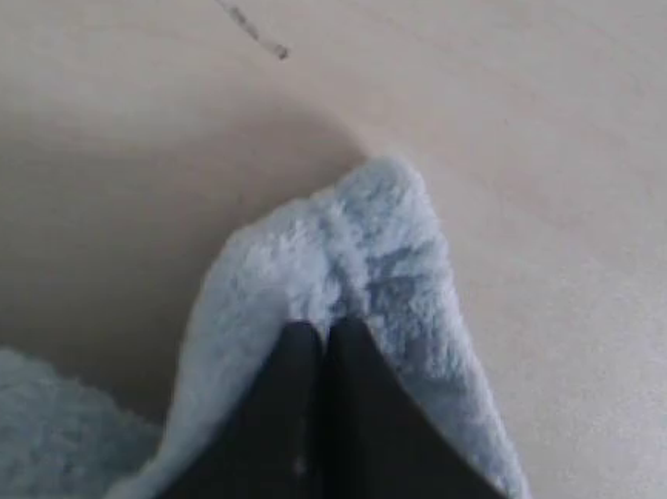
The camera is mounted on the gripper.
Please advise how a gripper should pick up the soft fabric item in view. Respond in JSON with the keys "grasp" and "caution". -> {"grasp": "Pinch a raised fold or edge of the fabric between the fingers, then lift slowly.", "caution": "Avoid pressing the fingertips hard against the surface beneath, and allow for the fabric changing shape as it is lifted."}
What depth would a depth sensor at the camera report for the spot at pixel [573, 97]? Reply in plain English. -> That's 16.1 centimeters.
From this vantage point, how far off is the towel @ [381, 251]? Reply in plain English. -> That's 13.8 centimeters.
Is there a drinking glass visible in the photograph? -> No, there is not.
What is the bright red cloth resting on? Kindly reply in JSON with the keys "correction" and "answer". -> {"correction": "The cloth is not bright red; it is a pale bluish grey.", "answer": "It is resting on a light beige, wood-like surface."}
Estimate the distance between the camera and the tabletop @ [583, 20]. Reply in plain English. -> The camera is 15.8 centimeters from the tabletop @ [583, 20].
